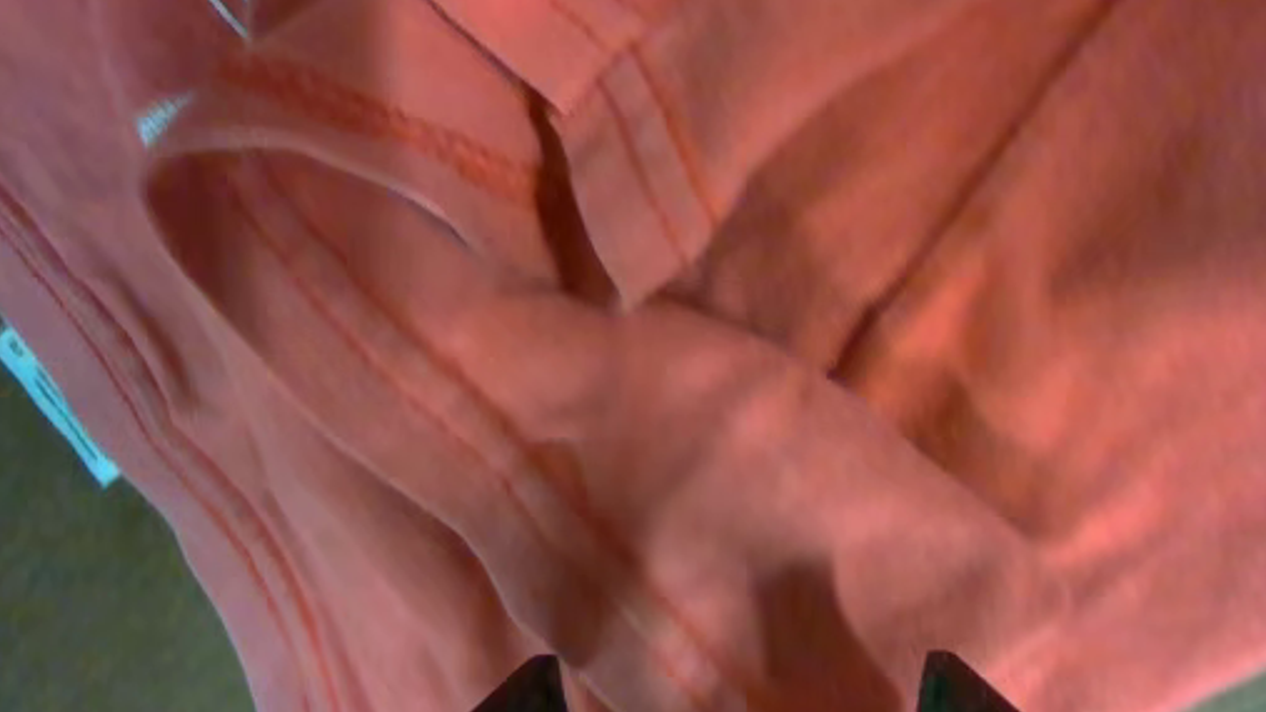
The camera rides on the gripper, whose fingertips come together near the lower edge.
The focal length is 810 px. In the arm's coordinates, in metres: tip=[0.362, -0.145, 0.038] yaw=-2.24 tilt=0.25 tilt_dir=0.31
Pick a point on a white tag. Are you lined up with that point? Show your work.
White tag: pixel (11, 348)
Going straight down, the gripper lands at: (786, 566)
Offset right in the image ≈ -0.152 m
Offset up in the image ≈ 0.023 m
Image right, in the arm's axes = (cos(yaw), sin(yaw)) = (cos(-2.24), sin(-2.24)) = (-0.620, -0.784)
Image up, in the arm's axes = (-sin(yaw), cos(yaw)) = (0.784, -0.620)
Move = offset right × image right + offset up × image up = -0.152 × (-0.620, -0.784) + 0.023 × (0.784, -0.620) = (0.112, 0.105) m
Target = tip + move = (0.362, -0.145) + (0.112, 0.105) = (0.474, -0.040) m
Length of the move = √(0.112² + 0.105²) = 0.154 m
Lined up (within 0.02 m)? 0.154 ≥ 0.02, so no
